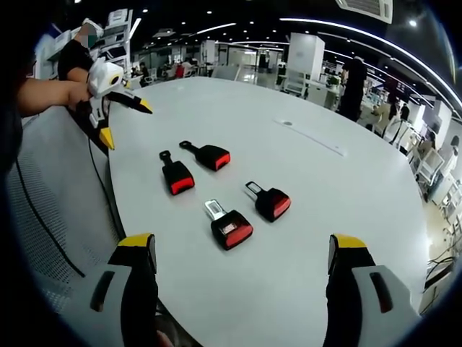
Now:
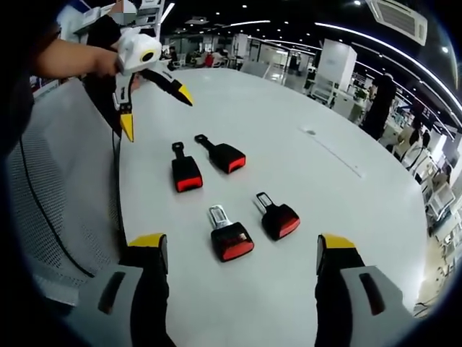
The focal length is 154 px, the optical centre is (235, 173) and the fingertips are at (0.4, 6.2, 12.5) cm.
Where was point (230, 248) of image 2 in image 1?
[231, 235]
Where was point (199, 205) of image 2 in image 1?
[195, 203]
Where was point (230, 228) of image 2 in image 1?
[228, 217]
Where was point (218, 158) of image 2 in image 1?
[204, 159]
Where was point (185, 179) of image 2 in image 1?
[178, 182]
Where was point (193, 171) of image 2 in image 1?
[183, 174]
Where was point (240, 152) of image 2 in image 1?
[223, 150]
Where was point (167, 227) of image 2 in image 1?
[168, 226]
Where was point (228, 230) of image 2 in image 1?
[226, 218]
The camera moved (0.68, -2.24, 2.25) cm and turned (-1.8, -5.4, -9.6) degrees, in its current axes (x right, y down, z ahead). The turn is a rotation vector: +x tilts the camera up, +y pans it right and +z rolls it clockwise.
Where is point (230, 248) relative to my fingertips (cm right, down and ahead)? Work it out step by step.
Match in image 1: (231, 235)
Lens distortion: too large to triangulate
Depth ≈ 19.0 cm
Right of the camera ≈ -0.8 cm
Down from the camera ≈ 10.2 cm
From the fingertips = (right, down, depth) − fingertips = (-0.8, 10.2, 19.0) − (0.4, 6.2, 12.5) = (-1.2, 4.0, 6.5) cm
Would closing now pinch that exact spot? no
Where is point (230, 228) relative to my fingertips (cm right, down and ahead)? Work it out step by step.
Match in image 1: (228, 217)
Lens distortion: too large to triangulate
Depth ≈ 21.2 cm
Right of the camera ≈ -0.8 cm
Down from the camera ≈ 8.0 cm
From the fingertips = (right, down, depth) − fingertips = (-0.8, 8.0, 21.2) − (0.4, 6.2, 12.5) = (-1.2, 1.8, 8.7) cm
Would closing now pinch that exact spot? no
